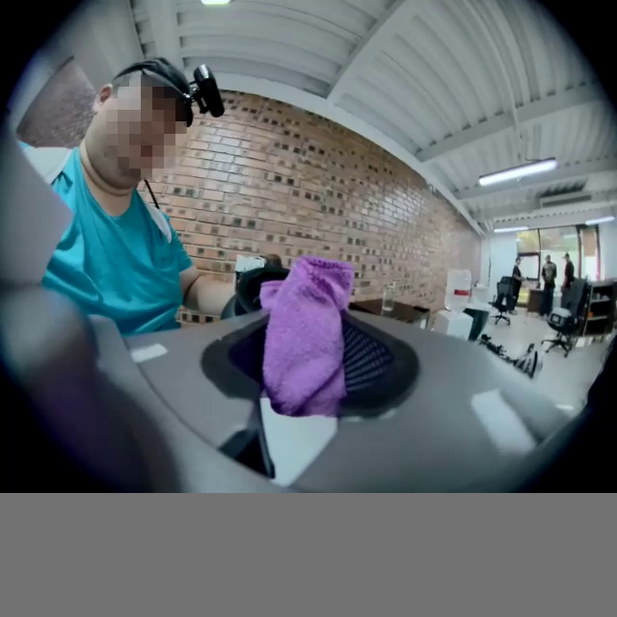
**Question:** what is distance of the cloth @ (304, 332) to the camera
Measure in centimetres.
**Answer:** about 8.2 centimeters

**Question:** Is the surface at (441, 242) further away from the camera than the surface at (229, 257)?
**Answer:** yes

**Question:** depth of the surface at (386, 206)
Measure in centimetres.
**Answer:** about 116.1 centimeters

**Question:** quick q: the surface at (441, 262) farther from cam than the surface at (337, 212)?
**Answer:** yes

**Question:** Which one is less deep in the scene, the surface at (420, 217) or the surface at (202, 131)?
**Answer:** the surface at (202, 131)

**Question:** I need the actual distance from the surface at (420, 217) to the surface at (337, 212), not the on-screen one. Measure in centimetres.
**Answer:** about 113.9 centimeters

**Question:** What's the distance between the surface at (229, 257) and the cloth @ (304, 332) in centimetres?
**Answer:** about 74.4 centimeters

